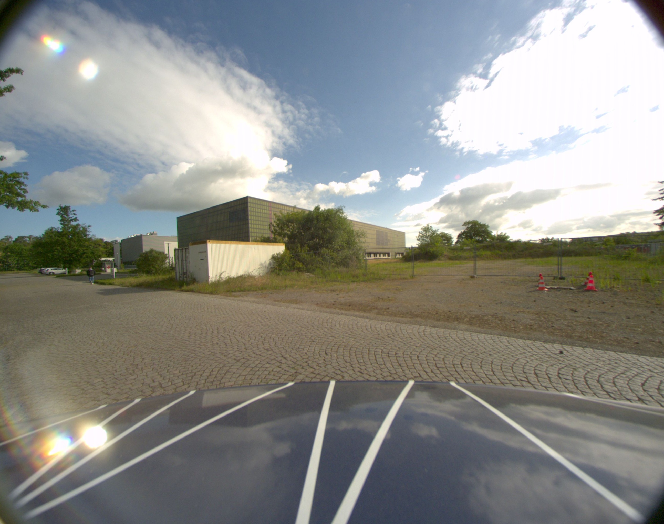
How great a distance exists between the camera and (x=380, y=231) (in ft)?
223

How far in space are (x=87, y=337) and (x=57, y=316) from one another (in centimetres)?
438

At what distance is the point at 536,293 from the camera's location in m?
8.79

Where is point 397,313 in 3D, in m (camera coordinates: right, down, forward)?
(1.86, 1.42, 6.74)

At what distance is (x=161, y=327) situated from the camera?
610cm

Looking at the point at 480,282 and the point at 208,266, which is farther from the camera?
the point at 208,266

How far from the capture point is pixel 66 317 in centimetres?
778

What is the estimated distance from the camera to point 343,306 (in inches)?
310

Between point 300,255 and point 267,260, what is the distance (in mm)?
3083

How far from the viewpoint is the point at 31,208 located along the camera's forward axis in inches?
356

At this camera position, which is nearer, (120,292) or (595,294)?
(595,294)

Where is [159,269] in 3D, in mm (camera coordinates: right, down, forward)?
(-19245, 522, 25864)

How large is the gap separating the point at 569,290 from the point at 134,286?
24.5 m

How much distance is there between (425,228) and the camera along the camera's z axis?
165 ft

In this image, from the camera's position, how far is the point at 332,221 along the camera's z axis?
22.1m

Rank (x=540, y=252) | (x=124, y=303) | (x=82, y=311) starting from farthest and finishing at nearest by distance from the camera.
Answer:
(x=540, y=252), (x=124, y=303), (x=82, y=311)

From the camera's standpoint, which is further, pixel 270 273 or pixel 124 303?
pixel 270 273

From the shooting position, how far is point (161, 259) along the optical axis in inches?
1015

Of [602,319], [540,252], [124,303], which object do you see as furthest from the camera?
[540,252]

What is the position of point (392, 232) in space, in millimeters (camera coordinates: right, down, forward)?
(19110, -10338, 75696)

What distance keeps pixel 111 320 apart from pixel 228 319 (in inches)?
151

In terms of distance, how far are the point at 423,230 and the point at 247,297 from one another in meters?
46.6

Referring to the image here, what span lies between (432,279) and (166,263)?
27.5m
